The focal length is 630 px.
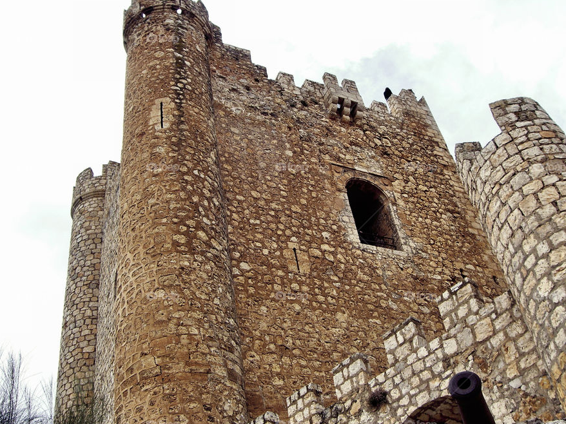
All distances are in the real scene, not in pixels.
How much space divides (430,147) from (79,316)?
26.0 ft

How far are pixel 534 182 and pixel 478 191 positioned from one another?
632mm

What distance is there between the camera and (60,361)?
11.5 m

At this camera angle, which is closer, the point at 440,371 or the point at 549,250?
the point at 549,250

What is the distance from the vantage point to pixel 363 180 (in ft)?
38.7

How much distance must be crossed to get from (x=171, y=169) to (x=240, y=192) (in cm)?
167

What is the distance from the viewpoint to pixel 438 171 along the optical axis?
514 inches

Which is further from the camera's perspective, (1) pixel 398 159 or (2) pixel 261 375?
(1) pixel 398 159

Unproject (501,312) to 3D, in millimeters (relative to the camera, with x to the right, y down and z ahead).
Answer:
(1881, 870, 5480)

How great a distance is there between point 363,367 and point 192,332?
1.92 m

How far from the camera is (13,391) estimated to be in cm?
619

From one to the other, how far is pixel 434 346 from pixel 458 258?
5598mm

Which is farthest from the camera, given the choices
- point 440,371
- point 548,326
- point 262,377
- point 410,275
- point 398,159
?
point 398,159

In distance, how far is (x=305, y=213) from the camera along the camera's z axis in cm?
1033

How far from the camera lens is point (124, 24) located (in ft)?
38.1

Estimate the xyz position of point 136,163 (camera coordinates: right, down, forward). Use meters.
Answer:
(-2.05, -0.67, 8.86)

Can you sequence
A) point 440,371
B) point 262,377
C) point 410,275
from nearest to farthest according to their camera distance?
point 440,371 → point 262,377 → point 410,275

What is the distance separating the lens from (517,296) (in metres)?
5.12

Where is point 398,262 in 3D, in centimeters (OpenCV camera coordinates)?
(190, 83, 1047)

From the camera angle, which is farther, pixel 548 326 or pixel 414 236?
pixel 414 236

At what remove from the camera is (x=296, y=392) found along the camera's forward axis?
262 inches

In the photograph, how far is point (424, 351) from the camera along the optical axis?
6.06 meters

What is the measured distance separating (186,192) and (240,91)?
13.8 ft
